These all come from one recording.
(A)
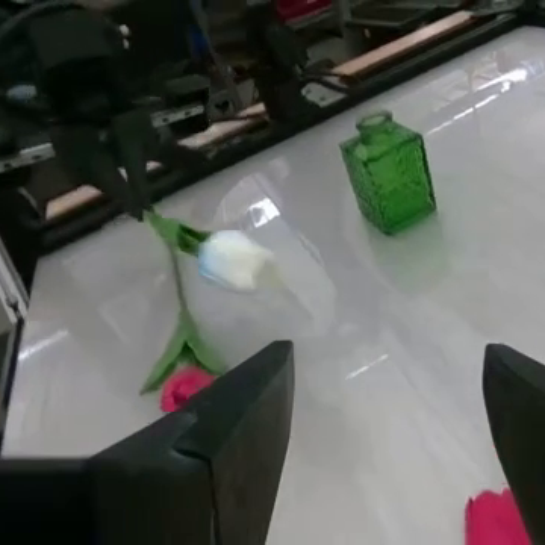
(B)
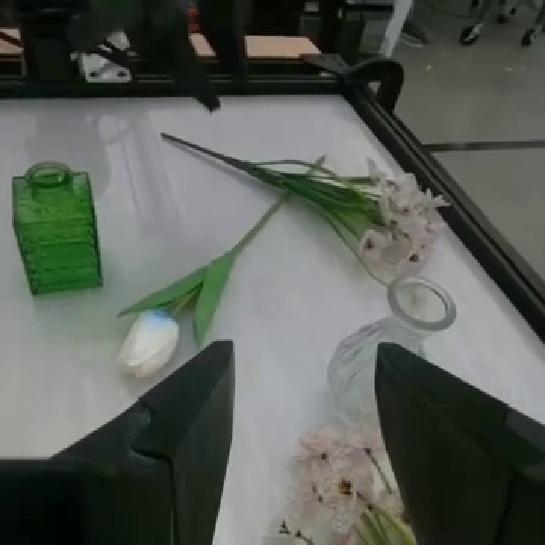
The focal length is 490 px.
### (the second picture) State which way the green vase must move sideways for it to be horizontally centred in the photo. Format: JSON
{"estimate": "right"}

